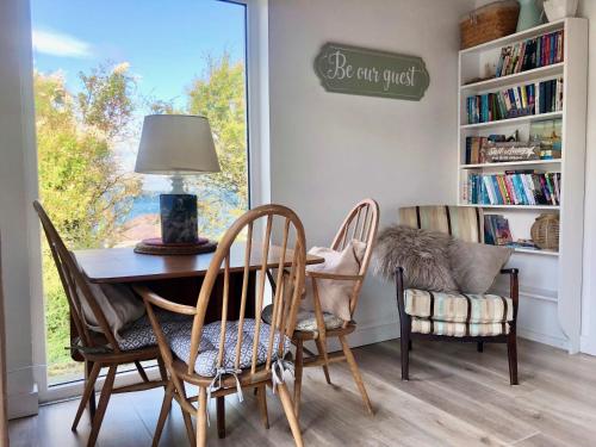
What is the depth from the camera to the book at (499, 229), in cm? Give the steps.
Opposite edges: (497, 214), (497, 244)
True span across the view ≈ 21.4 cm
Apparent span = 244 − 214 = 30 px
Focal length ≈ 500 px
Depth = focal length × true span / apparent span = 500 × 21.4 / 30 = 356.7 cm
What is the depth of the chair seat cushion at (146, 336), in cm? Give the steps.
Opposite edges: (120, 349), (184, 315)
True span across the view ≈ 27.4 cm
Apparent span = √((184 − 120)² + (349 − 315)²) = 72 px
Depth = focal length × true span / apparent span = 500 × 27.4 / 72 = 190.3 cm
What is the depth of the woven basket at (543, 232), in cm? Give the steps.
Opposite edges: (545, 212), (545, 250)
True span across the view ≈ 23.4 cm
Apparent span = 250 − 212 = 38 px
Depth = focal length × true span / apparent span = 500 × 23.4 / 38 = 307.9 cm
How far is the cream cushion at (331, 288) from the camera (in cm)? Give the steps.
Opposite edges: (355, 239), (338, 319)
True span across the view ≈ 37.0 cm
Apparent span = √((355 − 338)² + (319 − 239)²) = 82 px
Depth = focal length × true span / apparent span = 500 × 37.0 / 82 = 225.6 cm
